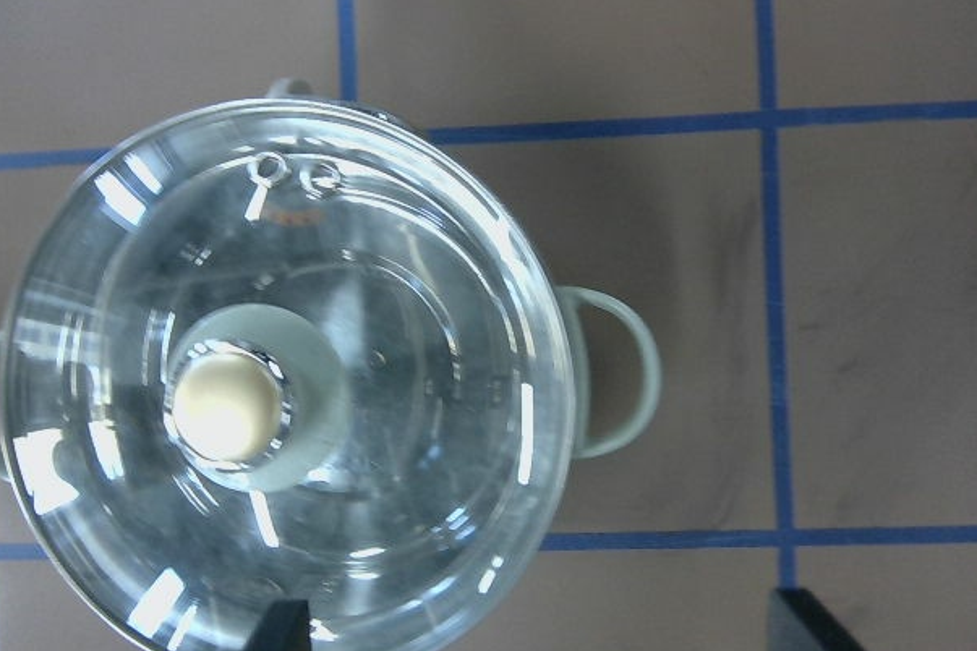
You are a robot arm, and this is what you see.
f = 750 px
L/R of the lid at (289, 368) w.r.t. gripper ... left
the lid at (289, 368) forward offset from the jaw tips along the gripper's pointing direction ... 0.128 m
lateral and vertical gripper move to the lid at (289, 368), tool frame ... left 0.084 m, then up 0.033 m
